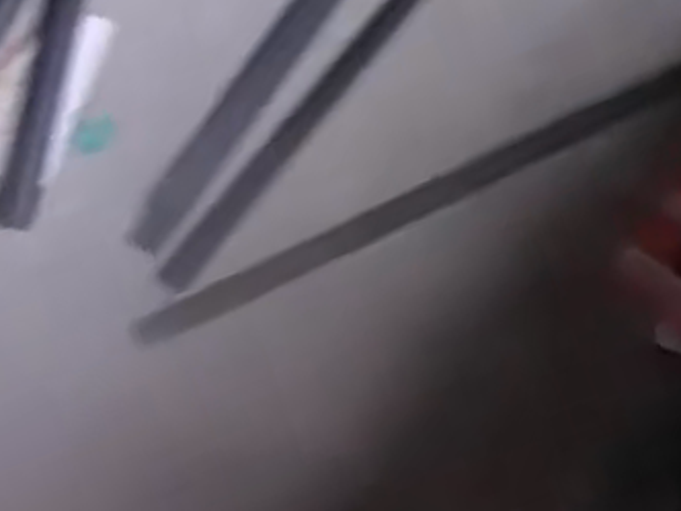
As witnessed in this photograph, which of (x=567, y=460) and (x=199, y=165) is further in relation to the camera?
(x=199, y=165)

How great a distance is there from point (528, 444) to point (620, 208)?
26.8 centimetres

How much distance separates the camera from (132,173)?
152.4 cm

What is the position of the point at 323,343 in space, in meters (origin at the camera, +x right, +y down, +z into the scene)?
(-0.018, 0.091, 1.471)

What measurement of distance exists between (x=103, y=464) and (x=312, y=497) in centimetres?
21.3

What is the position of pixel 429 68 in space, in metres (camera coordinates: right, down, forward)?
(0.098, -0.204, 1.554)

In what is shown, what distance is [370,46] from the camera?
1568 mm

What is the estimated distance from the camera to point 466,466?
4.587 ft

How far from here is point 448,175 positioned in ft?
4.941

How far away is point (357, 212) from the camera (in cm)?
151.1

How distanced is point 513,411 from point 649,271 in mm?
199

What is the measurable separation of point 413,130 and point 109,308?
37.3cm

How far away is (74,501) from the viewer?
142.1cm

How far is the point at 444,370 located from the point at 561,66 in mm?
360

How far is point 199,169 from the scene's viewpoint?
1525mm

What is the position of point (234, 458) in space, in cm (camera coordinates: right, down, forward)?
(-10.6, 20.4, 143.4)

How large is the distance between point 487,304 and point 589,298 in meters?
0.105

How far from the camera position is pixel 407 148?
1528 mm

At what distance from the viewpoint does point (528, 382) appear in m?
1.425
